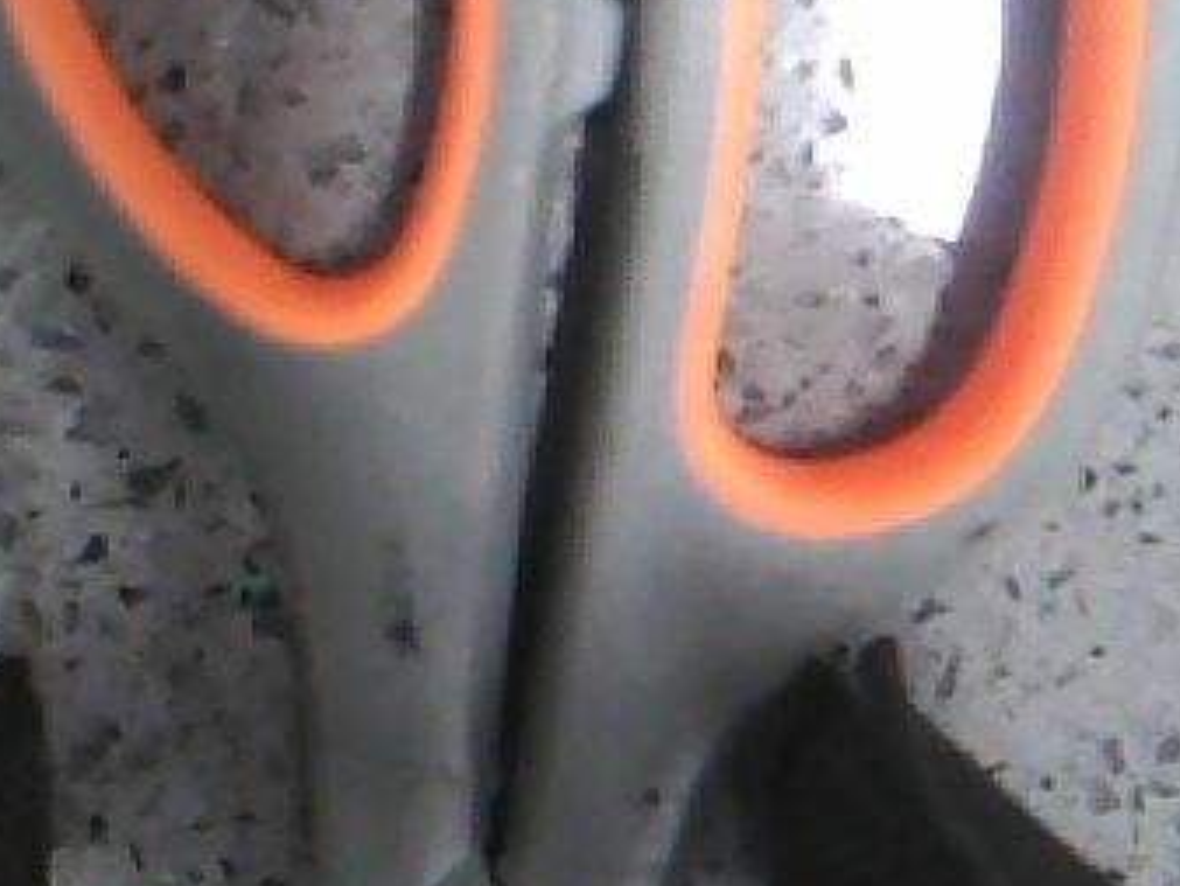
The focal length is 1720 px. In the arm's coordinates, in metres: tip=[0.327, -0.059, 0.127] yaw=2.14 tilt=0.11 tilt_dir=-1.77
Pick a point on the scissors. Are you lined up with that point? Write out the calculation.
Scissors: at (558, 576)
Where the gripper would land: (422, 772)
Offset right in the image ≈ 0.009 m
Offset up in the image ≈ 0.013 m
Image right, in the arm's axes = (cos(yaw), sin(yaw)) = (cos(2.14), sin(2.14)) = (-0.539, 0.842)
Image up, in the arm's axes = (-sin(yaw), cos(yaw)) = (-0.842, -0.539)
Move = offset right * image right + offset up * image up = 0.009 * (-0.539, 0.842) + 0.013 * (-0.842, -0.539) = (-0.016, 0.001) m
New position = tip + move = (0.327, -0.059) + (-0.016, 0.001) = (0.311, -0.058) m
Distance to move = sqrt((-0.016)^2 + 0.001^2) = 0.016 m
Lined up (within 0.02 m)? 0.016 < 0.02, so yes
